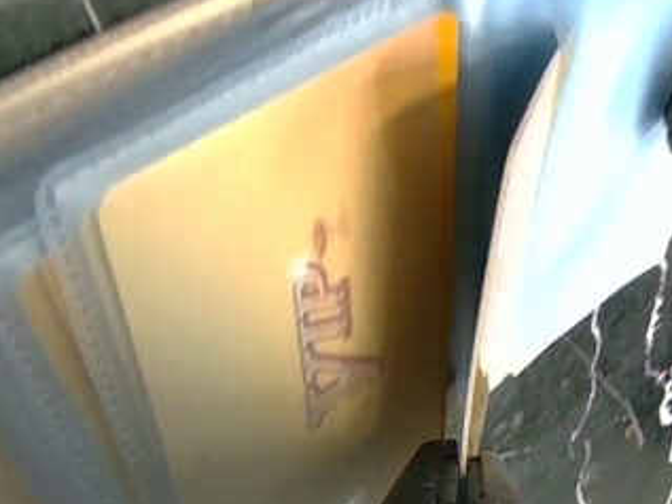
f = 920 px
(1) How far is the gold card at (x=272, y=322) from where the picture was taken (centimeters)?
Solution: 11.3
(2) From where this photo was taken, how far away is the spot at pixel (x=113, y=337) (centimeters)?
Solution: 9.7
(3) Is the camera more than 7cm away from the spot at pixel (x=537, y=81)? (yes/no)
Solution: Yes.
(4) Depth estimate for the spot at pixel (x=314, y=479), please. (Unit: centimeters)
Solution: 13.3
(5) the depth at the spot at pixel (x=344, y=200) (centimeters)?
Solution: 11.6
